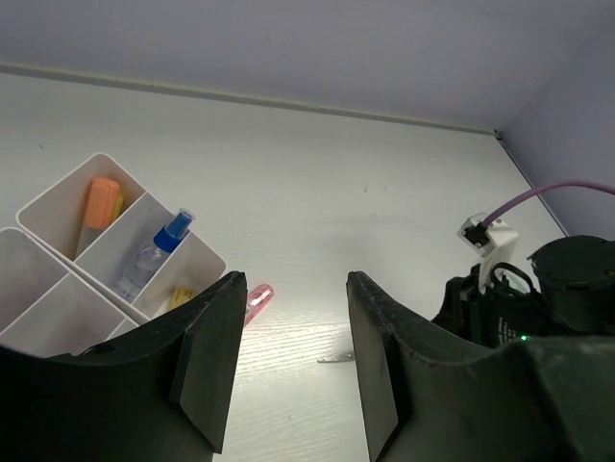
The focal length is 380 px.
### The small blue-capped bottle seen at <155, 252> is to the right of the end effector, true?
no

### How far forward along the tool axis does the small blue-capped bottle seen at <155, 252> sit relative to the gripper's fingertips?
12.8 cm

